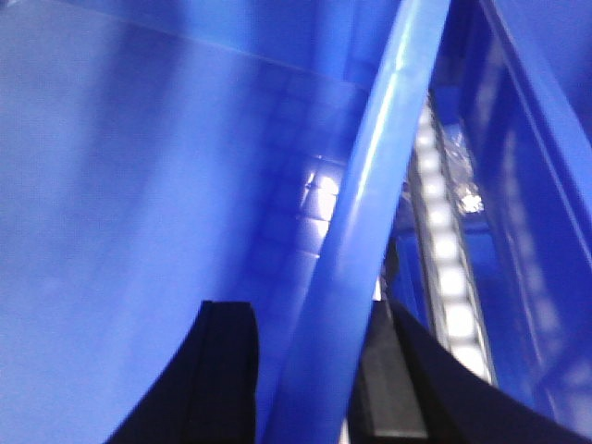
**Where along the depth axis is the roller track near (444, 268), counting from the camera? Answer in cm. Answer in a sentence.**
The roller track near (444, 268) has a depth from the camera of 41.8 cm.

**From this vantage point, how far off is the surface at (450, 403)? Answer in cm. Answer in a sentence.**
Relative to the camera, the surface at (450, 403) sits at a depth of 7.3 cm.

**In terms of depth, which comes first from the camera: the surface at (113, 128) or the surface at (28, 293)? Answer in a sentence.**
The nearer to the camera, of the surface at (113, 128) and the surface at (28, 293), is the surface at (28, 293).

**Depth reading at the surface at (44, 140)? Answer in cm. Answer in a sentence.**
The depth of the surface at (44, 140) is 31.5 cm.

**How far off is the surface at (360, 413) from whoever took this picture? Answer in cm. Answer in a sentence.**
From the viewpoint of this photo, the surface at (360, 413) is 9.1 cm away.

